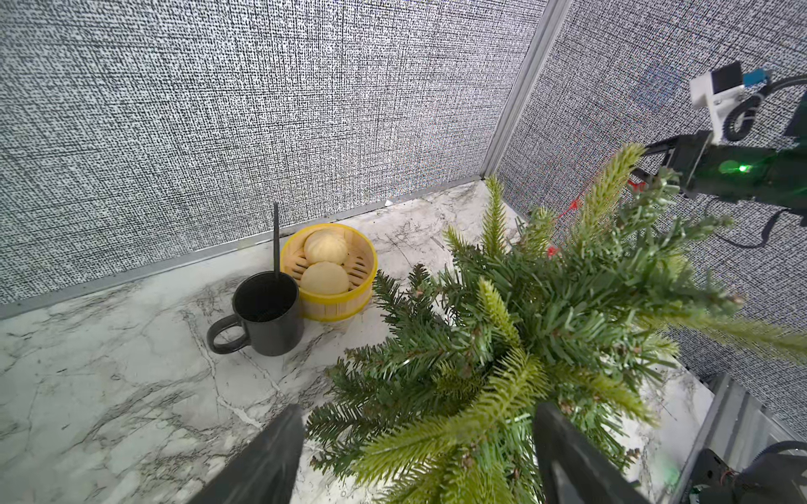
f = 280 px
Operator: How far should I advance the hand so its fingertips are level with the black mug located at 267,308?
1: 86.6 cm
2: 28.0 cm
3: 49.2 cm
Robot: 2
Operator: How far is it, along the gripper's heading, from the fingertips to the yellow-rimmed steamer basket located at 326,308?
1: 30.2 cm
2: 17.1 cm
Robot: 1
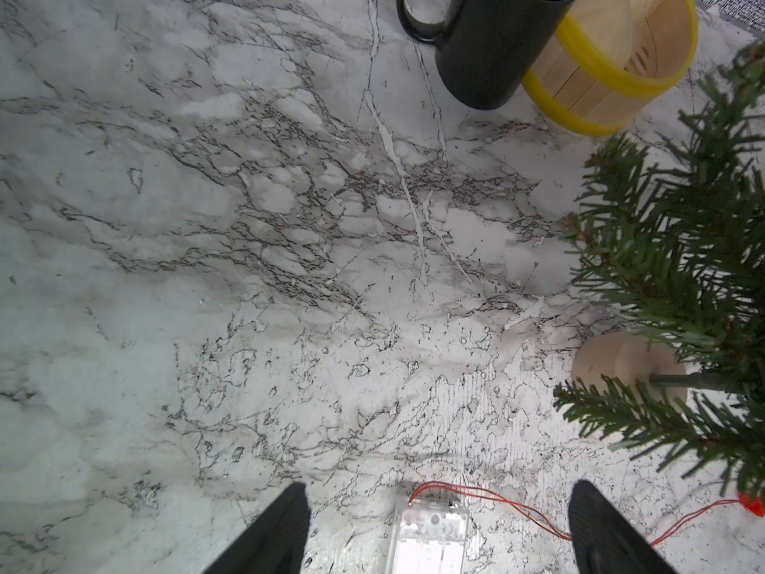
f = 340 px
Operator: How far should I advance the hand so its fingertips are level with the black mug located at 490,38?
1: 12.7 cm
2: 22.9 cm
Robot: 2
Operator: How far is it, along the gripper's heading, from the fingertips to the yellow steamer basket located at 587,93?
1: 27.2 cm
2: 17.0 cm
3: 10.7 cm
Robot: 1
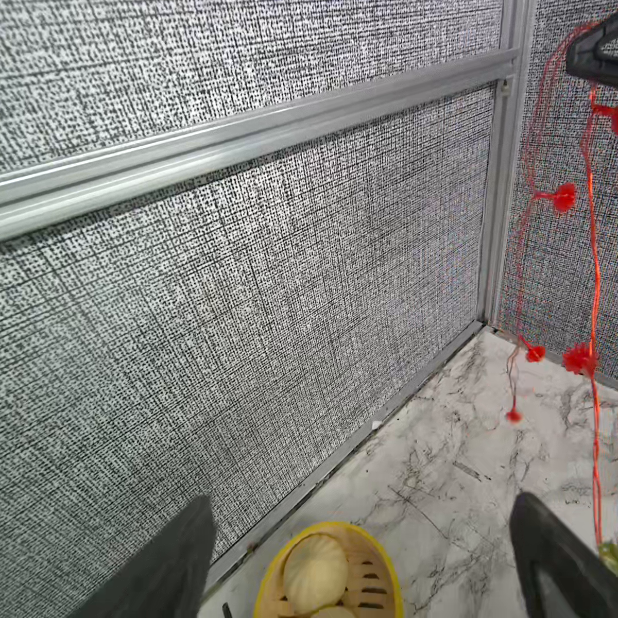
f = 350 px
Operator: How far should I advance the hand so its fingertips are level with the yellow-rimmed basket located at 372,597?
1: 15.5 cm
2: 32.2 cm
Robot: 1
